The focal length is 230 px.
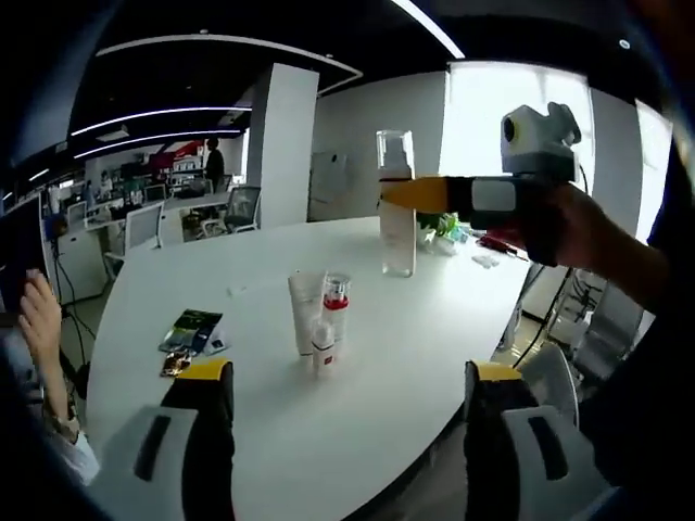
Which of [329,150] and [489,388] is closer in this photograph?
[489,388]

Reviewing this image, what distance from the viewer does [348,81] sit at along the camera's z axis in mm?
2895

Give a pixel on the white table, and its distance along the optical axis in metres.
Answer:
(369, 358), 0.420 metres

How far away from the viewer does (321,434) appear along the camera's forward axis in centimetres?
26.0

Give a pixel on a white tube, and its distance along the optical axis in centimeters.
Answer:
(301, 313), 34.2 centimeters

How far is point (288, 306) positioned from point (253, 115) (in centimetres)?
316.7

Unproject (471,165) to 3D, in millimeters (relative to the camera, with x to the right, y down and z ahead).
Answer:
(1321, -1049, 2114)

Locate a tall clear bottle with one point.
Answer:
(399,241)

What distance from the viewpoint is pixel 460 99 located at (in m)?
1.933

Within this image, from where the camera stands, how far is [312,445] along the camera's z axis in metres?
0.240

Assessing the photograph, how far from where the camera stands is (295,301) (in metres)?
0.333

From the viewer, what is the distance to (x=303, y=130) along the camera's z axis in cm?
267.8

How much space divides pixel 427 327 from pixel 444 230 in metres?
0.674

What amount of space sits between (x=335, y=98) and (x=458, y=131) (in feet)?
7.655

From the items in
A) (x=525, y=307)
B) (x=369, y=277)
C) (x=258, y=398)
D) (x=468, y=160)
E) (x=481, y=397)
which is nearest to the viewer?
(x=481, y=397)

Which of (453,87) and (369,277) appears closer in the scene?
(369,277)

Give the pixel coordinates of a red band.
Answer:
[337, 304]

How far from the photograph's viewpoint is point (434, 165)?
2399 millimetres

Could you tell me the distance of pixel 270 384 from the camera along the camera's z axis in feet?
1.095

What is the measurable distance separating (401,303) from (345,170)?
3117 mm

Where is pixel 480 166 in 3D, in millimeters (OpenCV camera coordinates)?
(1390, -1017, 2039)
